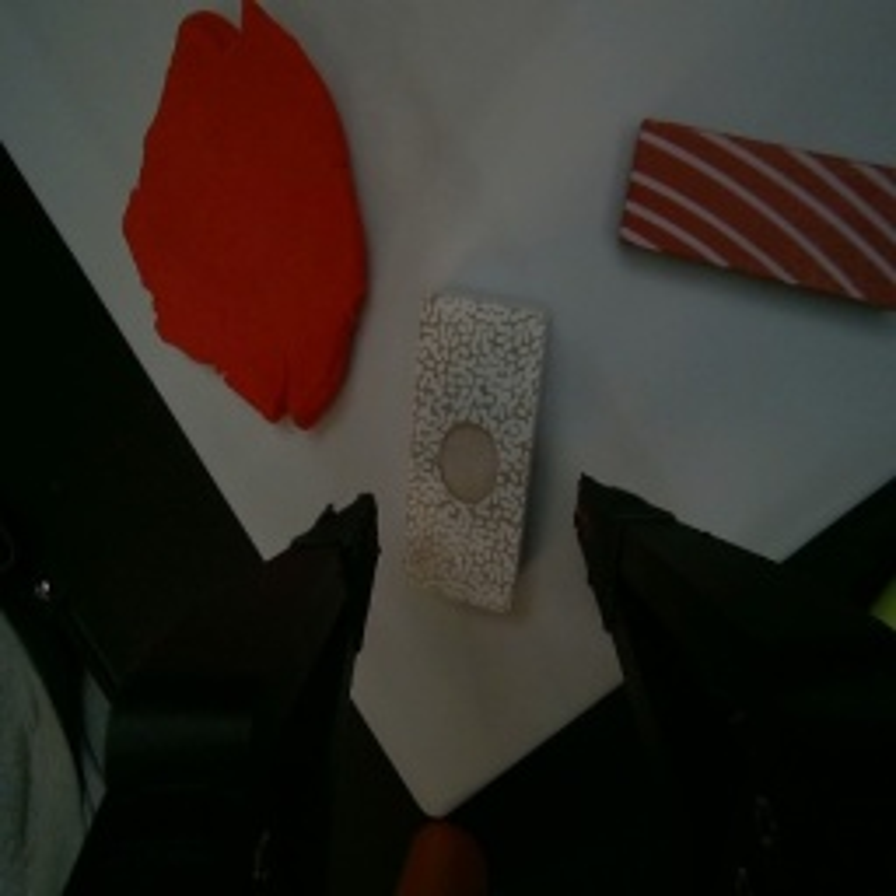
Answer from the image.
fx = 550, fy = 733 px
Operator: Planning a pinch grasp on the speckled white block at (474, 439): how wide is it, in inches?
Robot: ~1.4 inches
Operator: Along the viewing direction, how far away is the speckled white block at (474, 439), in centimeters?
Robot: ~16.8 centimeters
